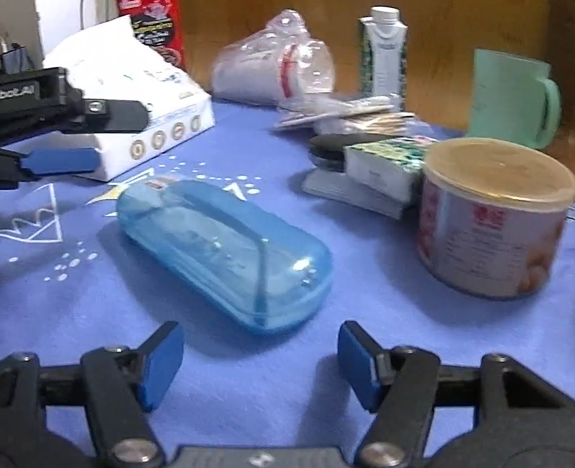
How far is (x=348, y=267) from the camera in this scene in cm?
21.5

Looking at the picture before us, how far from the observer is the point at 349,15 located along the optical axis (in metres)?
0.49

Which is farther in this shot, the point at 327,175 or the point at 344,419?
the point at 327,175

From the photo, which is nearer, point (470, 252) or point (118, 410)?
point (118, 410)

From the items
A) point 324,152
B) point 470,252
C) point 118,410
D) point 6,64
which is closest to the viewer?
point 118,410

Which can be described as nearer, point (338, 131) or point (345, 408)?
point (345, 408)

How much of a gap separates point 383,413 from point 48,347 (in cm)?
16.4

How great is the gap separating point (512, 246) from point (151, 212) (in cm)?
17.6

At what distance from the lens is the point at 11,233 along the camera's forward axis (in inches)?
10.28

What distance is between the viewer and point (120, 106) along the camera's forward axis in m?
0.19

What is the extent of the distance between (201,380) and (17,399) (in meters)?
0.10

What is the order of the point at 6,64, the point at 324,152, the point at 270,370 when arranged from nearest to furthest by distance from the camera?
1. the point at 270,370
2. the point at 324,152
3. the point at 6,64

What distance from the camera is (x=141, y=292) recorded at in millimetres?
204

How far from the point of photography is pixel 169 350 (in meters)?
0.11

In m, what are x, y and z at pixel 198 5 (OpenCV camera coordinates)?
(-0.141, -0.375, 0.608)

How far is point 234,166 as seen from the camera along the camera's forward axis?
33.6 cm

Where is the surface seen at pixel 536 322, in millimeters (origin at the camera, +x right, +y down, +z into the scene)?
(116, 41, 167)

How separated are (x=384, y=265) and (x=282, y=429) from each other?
0.11 meters

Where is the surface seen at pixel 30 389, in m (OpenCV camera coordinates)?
(-0.050, 0.031, 0.068)

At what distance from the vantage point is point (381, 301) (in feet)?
0.63

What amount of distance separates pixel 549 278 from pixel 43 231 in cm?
31.9

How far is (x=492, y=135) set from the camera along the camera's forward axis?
0.37 metres

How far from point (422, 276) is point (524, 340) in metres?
0.06
